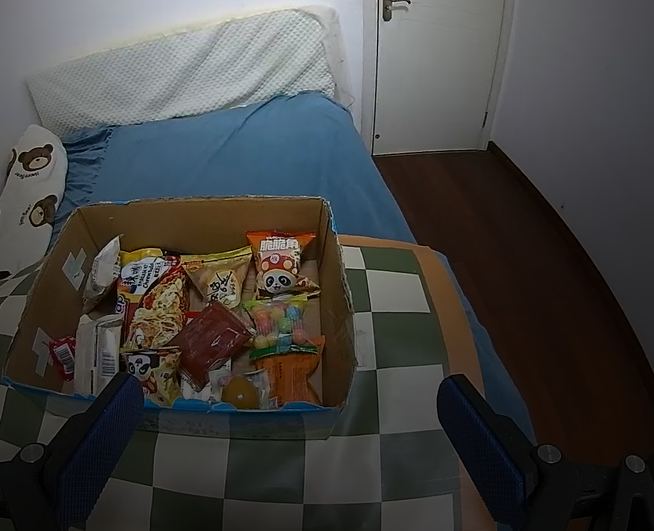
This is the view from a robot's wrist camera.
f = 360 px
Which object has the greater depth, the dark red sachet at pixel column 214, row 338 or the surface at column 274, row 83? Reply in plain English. The surface at column 274, row 83.
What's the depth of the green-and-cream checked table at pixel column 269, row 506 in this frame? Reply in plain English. I'd say 0.296 m.
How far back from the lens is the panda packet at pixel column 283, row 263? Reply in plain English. The depth is 0.422 m.
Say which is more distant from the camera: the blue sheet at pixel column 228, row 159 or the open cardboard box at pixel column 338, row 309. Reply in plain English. The blue sheet is further.
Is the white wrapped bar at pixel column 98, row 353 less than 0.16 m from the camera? no
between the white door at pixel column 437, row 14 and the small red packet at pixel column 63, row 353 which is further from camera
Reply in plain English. The white door, I'd say.
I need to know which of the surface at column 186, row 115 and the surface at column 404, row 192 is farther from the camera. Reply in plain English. That's the surface at column 404, row 192.
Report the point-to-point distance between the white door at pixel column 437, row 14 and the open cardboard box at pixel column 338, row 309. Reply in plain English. Approximately 1.865 m.
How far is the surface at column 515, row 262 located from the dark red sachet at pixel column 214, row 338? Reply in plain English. Roughly 1.622 m.
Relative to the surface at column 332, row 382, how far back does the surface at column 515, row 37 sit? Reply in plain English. The surface at column 515, row 37 is 1.231 m farther back.
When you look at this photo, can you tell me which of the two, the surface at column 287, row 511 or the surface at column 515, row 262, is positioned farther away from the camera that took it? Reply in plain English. The surface at column 515, row 262 sits farther back.
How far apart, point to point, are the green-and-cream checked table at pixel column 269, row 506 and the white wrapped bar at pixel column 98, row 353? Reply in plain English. Somewhere around 0.239 m.
